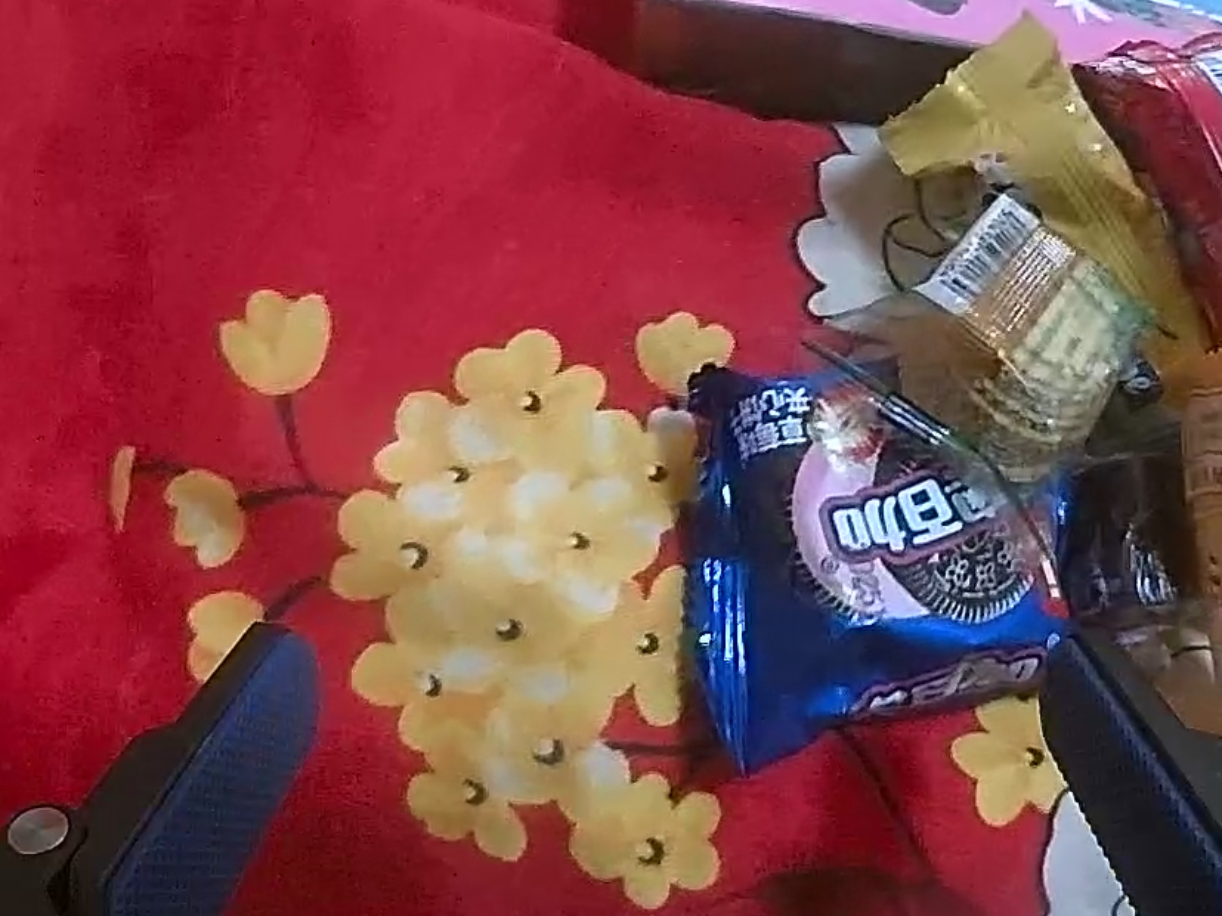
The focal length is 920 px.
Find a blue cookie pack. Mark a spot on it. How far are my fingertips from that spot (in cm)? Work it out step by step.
Where the fingertips would meet: pixel (686, 618), depth: about 13.1 cm
Blue cookie pack: pixel (866, 576), depth: about 13.0 cm
Ahead = object depth - fingertip depth = 13.0 - 13.1 = -0.1 cm
Right of the fingertips: about 2.6 cm
Down from the fingertips: about -0.6 cm
Distance = sqrt(ahead^2 + right^2 + down^2) = sqrt((-0.1)^2 + 2.6^2 + (-0.6)^2) = 2.7 cm
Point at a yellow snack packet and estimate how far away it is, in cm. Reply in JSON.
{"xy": [1014, 102], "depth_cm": 15.1}
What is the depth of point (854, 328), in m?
0.164
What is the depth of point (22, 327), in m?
0.143
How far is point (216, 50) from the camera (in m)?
0.162
